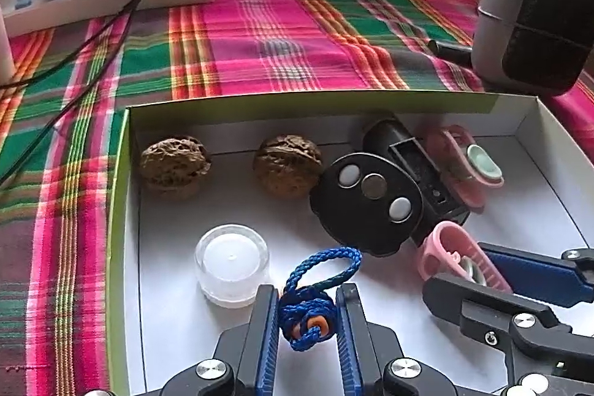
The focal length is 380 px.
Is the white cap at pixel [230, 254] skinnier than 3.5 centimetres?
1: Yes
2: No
1
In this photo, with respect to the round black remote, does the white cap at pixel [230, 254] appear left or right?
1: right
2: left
2
